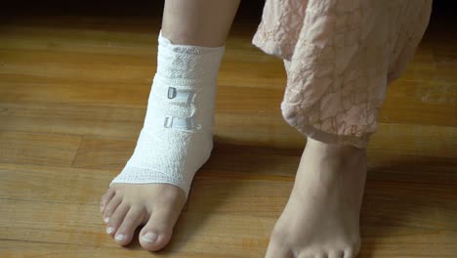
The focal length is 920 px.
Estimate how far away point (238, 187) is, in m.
1.094
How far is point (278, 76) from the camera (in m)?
1.314
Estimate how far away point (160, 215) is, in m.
1.023
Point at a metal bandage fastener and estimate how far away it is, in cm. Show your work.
Pixel: (179, 122)
Opposite edges: (164, 121), (194, 124)
Size in the image = sqrt((194 - 164)^2 + (124 - 121)^2) = 30 px
Actual size ≈ 3.6 cm
Distance from the camera = focal length * actual size / size in the image = 920 * 3.6 / 30 = 110.4 cm
